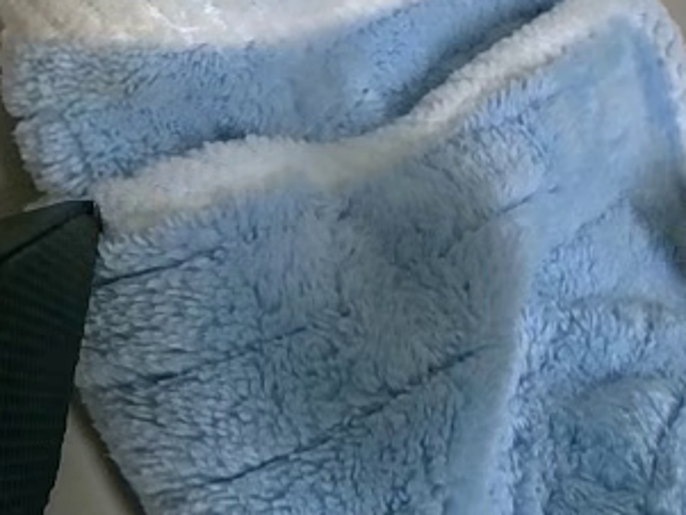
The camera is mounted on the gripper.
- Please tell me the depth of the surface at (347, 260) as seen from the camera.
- 11.9 cm
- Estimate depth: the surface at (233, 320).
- 10.6 cm
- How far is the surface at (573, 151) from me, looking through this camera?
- 16.8 cm
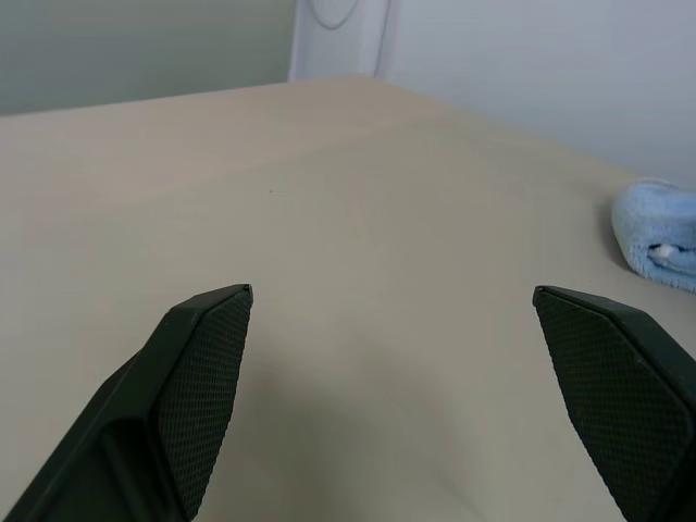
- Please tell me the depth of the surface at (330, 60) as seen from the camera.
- 90.2 cm
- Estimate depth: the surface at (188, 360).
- 6.8 cm
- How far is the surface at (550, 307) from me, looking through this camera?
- 9.7 cm
